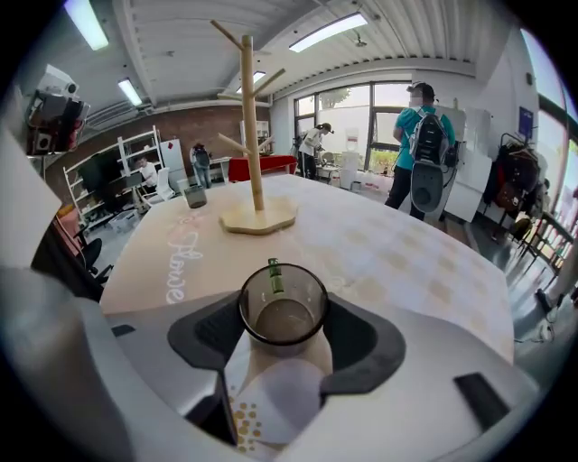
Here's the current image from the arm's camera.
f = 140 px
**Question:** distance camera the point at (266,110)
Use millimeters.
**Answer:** 4101

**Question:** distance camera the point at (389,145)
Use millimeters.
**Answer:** 2319

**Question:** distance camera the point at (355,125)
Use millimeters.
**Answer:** 2663

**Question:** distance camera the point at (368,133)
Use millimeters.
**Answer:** 2505

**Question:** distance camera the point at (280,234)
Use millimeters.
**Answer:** 212

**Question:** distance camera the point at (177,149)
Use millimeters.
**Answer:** 2754

